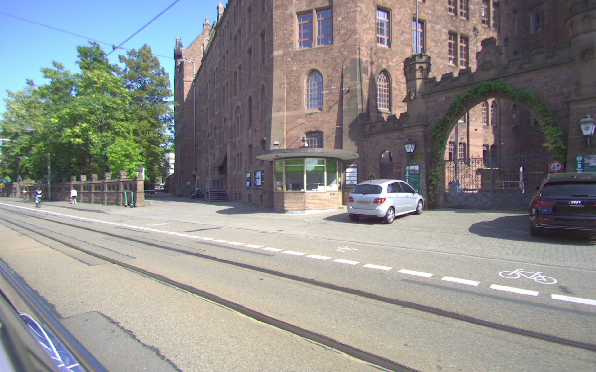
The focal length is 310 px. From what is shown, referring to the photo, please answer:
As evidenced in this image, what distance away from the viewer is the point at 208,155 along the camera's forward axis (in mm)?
43369

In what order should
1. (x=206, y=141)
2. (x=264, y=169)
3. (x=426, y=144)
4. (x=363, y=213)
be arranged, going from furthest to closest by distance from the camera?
(x=206, y=141)
(x=264, y=169)
(x=426, y=144)
(x=363, y=213)

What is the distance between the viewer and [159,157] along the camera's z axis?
48310 millimetres

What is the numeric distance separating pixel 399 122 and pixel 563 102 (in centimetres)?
660

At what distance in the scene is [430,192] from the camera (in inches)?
583

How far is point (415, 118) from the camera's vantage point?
1546cm

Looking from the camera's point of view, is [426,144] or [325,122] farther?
[325,122]

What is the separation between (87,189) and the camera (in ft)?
106

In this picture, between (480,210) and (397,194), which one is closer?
(397,194)

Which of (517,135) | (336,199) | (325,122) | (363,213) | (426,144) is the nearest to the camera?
(363,213)

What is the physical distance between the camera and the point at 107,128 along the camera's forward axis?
39.7 meters

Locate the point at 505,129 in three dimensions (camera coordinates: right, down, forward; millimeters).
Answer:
(17005, -4347, 24880)

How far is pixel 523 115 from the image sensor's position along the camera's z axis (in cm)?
2568

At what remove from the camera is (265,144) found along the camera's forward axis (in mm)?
22332

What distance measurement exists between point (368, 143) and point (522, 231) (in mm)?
9845

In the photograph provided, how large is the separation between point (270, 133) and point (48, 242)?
13.3 m

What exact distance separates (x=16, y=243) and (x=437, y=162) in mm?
16199

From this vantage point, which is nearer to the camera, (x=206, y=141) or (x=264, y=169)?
(x=264, y=169)

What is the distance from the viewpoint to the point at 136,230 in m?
11.8

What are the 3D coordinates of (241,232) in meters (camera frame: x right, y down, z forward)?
(-1.83, 1.67, 11.06)

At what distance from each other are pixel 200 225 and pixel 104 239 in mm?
4723

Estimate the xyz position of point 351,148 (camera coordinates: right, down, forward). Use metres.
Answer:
(3.37, -2.08, 18.06)

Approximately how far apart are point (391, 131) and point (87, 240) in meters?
14.4
